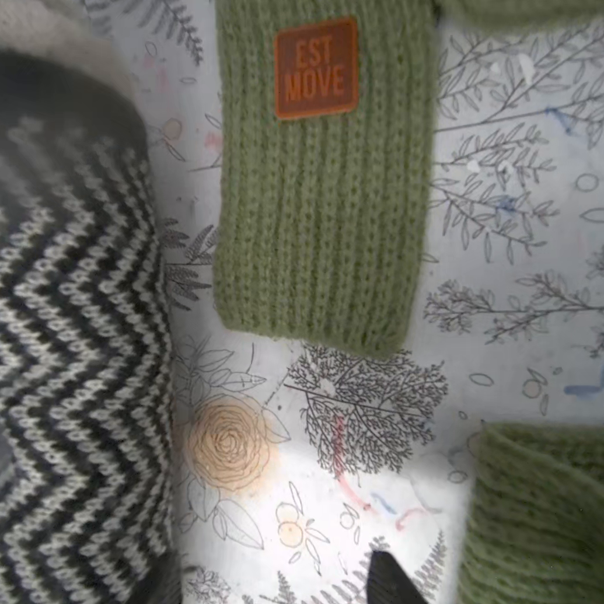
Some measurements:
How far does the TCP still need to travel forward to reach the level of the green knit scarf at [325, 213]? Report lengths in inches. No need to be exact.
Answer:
4 in
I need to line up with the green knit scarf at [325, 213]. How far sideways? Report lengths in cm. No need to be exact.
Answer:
right 2 cm
